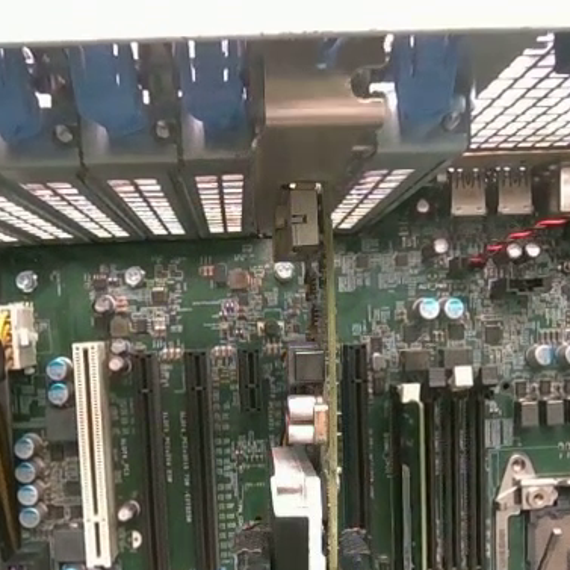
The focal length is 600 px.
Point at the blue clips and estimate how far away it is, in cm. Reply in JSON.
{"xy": [108, 89], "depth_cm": 11.0}
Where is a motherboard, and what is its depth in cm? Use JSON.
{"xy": [189, 303], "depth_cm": 23.5}
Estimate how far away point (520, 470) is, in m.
0.244
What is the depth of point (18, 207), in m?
0.162
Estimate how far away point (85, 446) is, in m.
0.224
